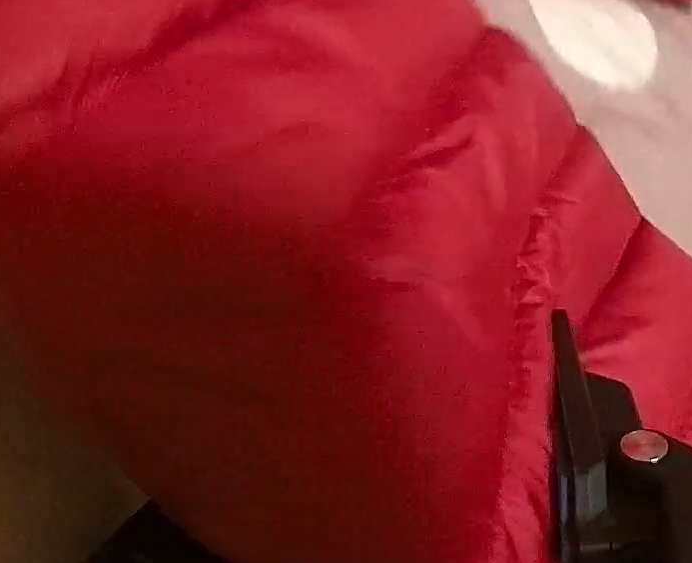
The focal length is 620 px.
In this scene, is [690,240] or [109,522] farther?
[690,240]

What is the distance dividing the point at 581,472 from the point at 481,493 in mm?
14

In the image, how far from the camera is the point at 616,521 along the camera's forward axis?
0.230ft

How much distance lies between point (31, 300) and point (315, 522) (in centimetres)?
4.9

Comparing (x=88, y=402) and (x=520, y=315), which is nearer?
(x=88, y=402)

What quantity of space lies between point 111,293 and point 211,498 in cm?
3.0

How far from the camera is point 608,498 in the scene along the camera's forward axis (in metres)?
0.07

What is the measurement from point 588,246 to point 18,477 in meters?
0.12

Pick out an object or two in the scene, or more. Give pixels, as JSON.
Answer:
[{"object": "red puffer jacket", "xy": [226, 127]}]

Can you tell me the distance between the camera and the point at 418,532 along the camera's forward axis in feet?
0.25

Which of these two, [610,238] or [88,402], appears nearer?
[88,402]

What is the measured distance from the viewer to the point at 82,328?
8.1 cm

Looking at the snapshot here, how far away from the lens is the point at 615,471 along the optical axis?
0.08 meters

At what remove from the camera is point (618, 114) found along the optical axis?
186 mm

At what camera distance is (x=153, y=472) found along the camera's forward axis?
8.4 cm

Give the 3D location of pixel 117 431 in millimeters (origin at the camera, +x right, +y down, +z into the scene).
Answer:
(-34, 23, 85)

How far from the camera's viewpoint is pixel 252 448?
0.258 feet

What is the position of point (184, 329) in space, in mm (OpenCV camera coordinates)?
(-22, 7, 81)
